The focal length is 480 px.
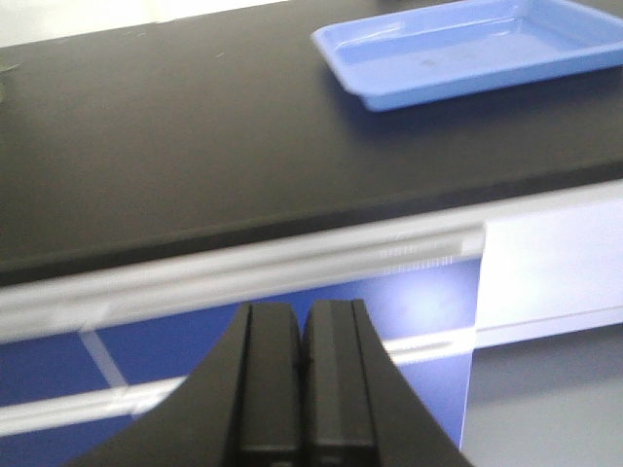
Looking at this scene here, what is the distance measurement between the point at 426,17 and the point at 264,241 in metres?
0.445

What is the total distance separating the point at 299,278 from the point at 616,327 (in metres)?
1.110

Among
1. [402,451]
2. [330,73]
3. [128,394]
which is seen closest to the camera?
[402,451]

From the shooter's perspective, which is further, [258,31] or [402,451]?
[258,31]

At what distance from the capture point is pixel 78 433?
52.8 centimetres

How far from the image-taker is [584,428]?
102.2 centimetres

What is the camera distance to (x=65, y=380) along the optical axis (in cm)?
47.9

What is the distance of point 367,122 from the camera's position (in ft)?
1.534

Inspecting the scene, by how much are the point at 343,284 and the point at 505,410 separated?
845mm

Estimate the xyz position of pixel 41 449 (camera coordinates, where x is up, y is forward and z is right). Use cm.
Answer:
(-26.5, 53.7, -29.0)

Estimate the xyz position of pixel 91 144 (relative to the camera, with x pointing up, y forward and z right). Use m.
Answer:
(0.073, 0.506, -0.220)

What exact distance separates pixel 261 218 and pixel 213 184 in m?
0.071

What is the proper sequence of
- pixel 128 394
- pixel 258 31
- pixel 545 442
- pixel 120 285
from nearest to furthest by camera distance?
pixel 120 285 → pixel 128 394 → pixel 258 31 → pixel 545 442

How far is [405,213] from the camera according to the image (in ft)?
1.211

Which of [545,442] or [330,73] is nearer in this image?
[330,73]

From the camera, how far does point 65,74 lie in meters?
0.718

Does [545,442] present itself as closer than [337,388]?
No

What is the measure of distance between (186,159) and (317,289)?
0.572ft

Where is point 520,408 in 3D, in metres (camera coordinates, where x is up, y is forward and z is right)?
(-0.435, 1.073, 0.489)

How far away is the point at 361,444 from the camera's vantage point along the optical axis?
0.071 meters

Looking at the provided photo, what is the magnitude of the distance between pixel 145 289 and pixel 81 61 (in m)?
0.504

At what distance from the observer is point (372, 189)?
0.375 metres

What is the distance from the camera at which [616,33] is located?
0.513m
